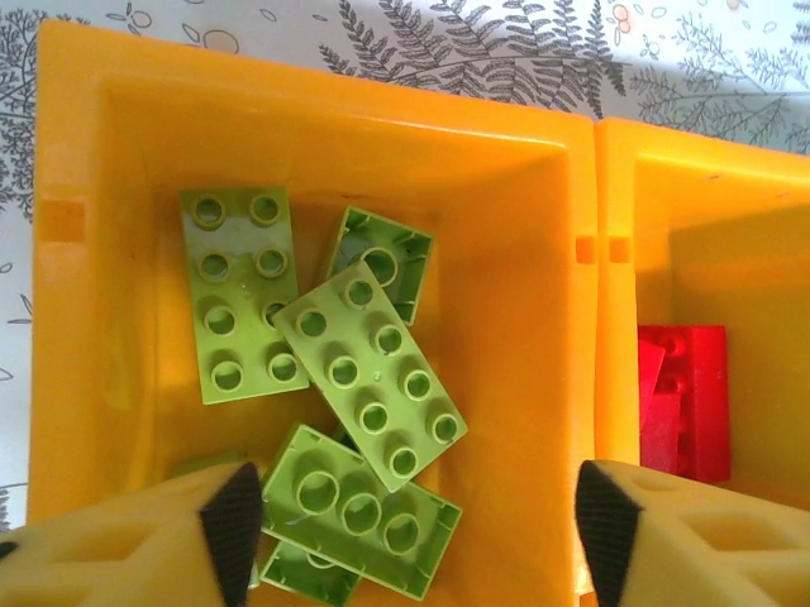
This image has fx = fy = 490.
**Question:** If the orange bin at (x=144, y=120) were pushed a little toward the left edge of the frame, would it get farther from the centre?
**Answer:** yes

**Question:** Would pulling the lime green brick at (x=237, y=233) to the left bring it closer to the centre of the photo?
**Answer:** no

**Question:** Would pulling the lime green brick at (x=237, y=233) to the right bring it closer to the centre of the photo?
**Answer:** yes

